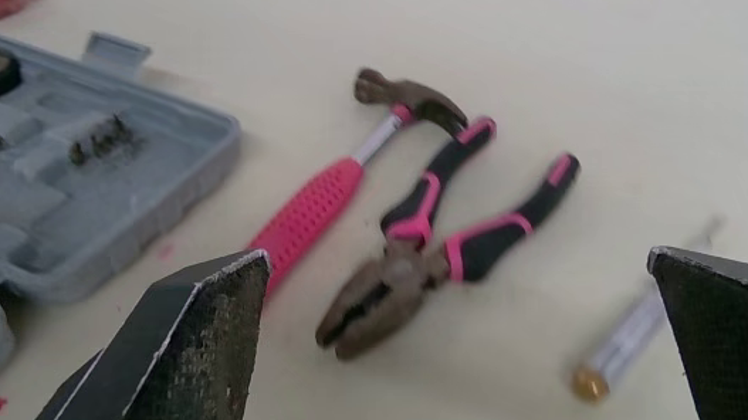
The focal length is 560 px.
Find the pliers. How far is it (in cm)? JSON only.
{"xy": [382, 297], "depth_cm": 21.3}
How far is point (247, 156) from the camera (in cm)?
28.5
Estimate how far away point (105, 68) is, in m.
0.302
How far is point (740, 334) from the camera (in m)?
0.075
